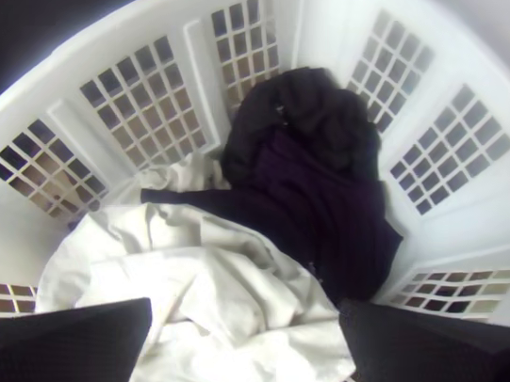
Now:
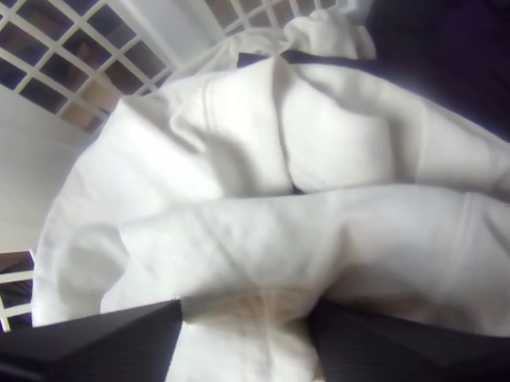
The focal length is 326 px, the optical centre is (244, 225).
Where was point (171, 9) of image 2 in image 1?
[109, 160]
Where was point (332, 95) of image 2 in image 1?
[166, 218]
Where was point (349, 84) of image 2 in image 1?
[175, 212]
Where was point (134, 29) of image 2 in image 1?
[89, 169]
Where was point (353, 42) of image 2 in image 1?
[203, 176]
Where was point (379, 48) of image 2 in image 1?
[224, 173]
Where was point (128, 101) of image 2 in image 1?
[90, 215]
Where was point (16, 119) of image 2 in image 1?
[26, 212]
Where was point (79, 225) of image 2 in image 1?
[64, 271]
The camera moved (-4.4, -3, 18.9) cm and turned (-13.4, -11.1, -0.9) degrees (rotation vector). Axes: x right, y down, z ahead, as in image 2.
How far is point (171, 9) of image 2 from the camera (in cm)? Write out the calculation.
In image 1: (109, 160)
Lens distortion: too large to triangulate
Depth by eye ≈ 16.5 cm
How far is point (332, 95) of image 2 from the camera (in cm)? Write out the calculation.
In image 1: (166, 218)
Lens distortion: too large to triangulate
Depth by eye ≈ 10.2 cm
